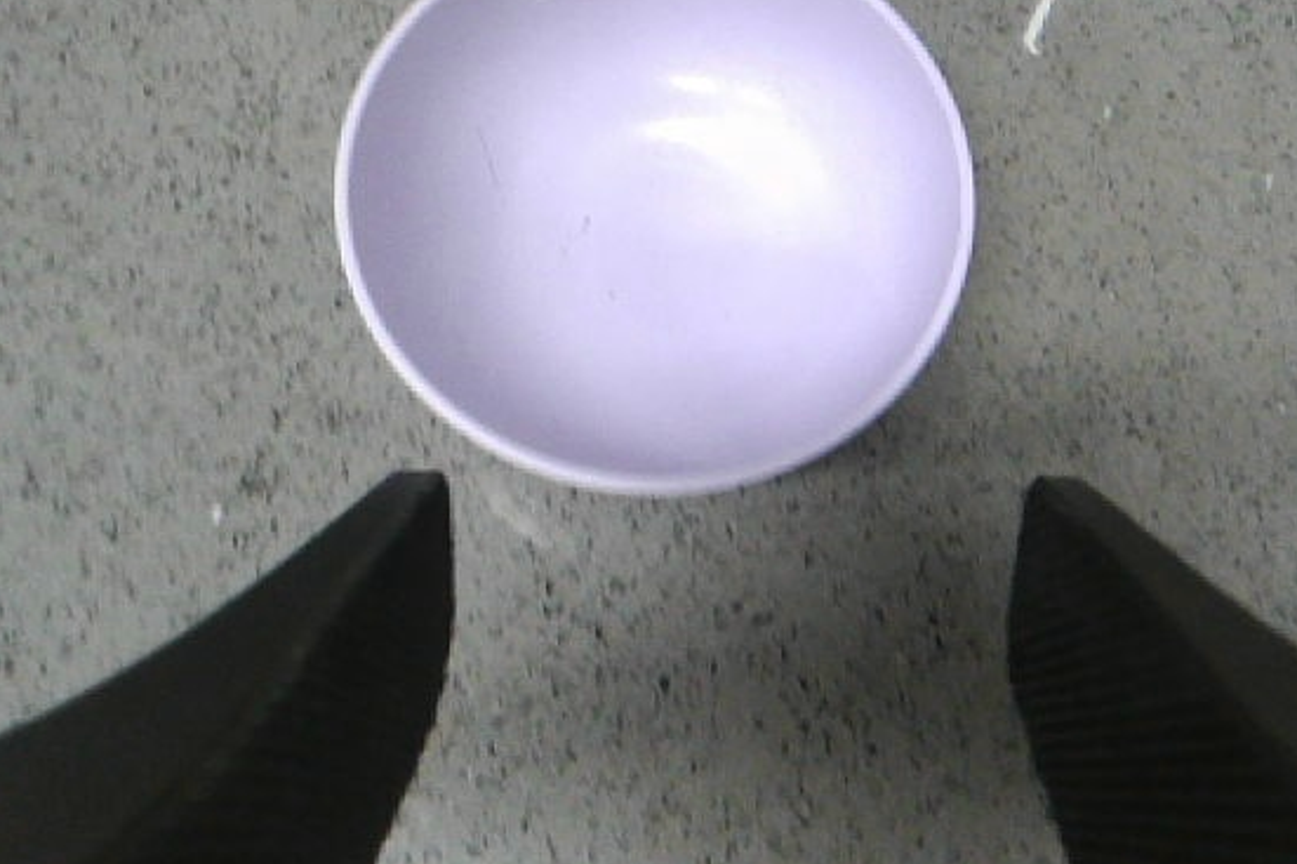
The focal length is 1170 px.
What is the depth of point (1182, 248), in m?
0.32
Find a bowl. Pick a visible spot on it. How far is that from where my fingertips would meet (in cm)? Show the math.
Where the fingertips would meet: pixel (743, 561), depth ≈ 12.0 cm
Bowl: pixel (655, 187), depth ≈ 29.5 cm
Forward = object depth - fingertip depth = 29.5 - 12.0 = 17.5 cm
Right of the fingertips ≈ -2.2 cm
Down from the fingertips ≈ -5.1 cm
Total distance = sqrt(forward^2 + right^2 + down^2) = sqrt(17.5^2 + (-2.2)^2 + (-5.1)^2) = 18.4 cm
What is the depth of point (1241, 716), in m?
0.08
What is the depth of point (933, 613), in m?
0.27
